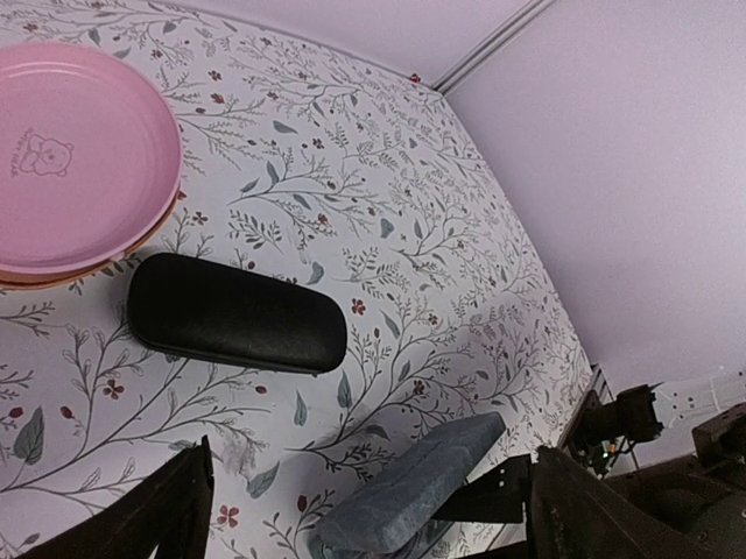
How far in front of the tool tip does the pink plate near 91,142 sit along the gripper's axis, ignoring sideways offset?
184 mm
the move, not forward, that aims the claw at the pink plate near 91,142?
Left: 202 mm and up: 75 mm
In this image, is the black case near 198,309 less than 400 mm from the tips of the fingers? True or false?
True
